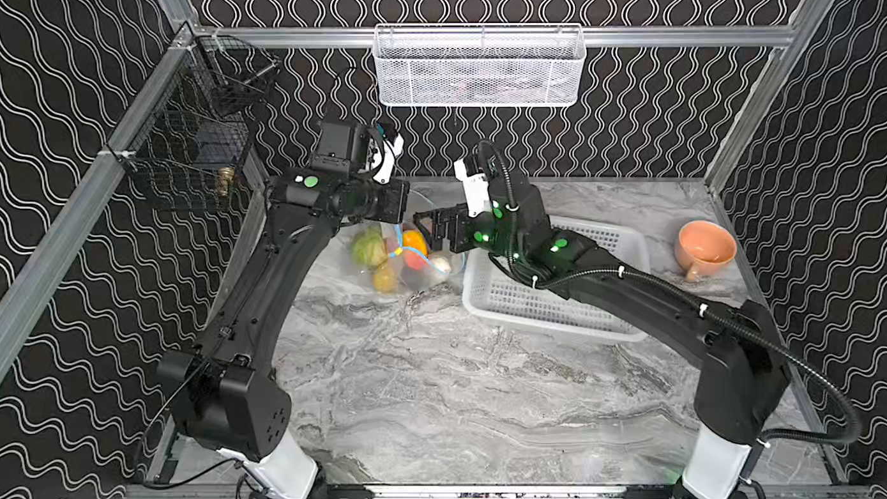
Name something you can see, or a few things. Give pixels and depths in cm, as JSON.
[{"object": "yellow potato", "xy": [386, 278], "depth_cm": 96.4}, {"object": "green cabbage", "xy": [370, 246], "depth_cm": 100.2}, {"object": "orange ceramic cup", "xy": [701, 247], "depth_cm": 106.5}, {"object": "brass fitting in basket", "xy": [225, 174], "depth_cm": 82.9}]
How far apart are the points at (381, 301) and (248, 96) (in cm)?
48.8
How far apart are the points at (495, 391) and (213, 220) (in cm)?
71.5
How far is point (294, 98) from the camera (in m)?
1.090
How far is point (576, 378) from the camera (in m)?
0.907
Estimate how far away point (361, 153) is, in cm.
62.6
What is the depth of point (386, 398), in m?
0.880
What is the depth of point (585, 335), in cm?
83.0
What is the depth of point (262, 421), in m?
0.457
